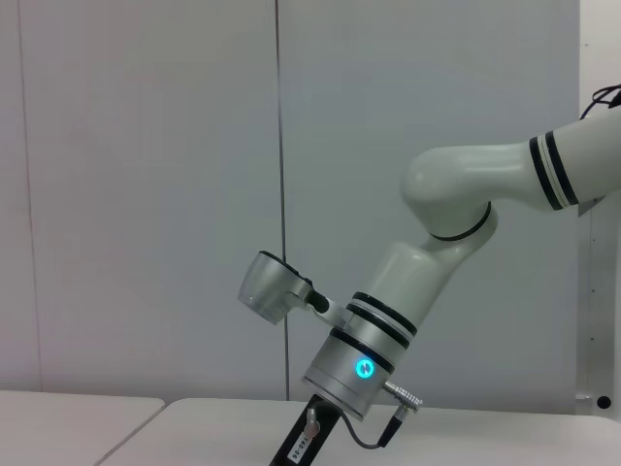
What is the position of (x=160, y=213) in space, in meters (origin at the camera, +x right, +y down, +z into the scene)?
(-0.198, -0.031, 0.817)

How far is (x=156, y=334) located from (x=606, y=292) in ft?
3.173

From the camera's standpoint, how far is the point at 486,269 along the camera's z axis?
2.452 ft

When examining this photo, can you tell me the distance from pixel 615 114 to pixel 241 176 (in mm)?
477

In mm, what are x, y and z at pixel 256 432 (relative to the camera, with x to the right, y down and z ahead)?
(-56, 232, 700)

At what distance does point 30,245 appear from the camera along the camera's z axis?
85.6 centimetres

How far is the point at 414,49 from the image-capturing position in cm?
72.4

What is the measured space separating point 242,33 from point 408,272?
431mm

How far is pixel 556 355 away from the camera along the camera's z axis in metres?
0.747

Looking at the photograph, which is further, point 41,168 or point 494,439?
point 41,168

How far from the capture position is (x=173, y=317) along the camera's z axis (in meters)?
0.835

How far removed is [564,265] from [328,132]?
0.334 metres

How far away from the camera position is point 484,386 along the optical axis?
0.768 m

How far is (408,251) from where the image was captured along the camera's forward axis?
496mm

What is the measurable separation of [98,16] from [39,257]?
34.7 centimetres

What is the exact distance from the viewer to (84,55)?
0.803 m

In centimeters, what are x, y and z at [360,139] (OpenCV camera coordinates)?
(7.2, -12.3, 75.3)

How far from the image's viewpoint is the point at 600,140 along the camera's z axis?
1.385ft

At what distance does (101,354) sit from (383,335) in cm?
53.6

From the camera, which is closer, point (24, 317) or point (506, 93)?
point (506, 93)
